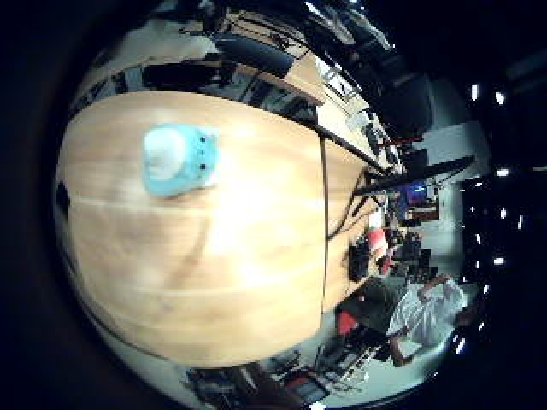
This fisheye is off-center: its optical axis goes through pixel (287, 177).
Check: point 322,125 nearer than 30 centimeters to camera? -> nope
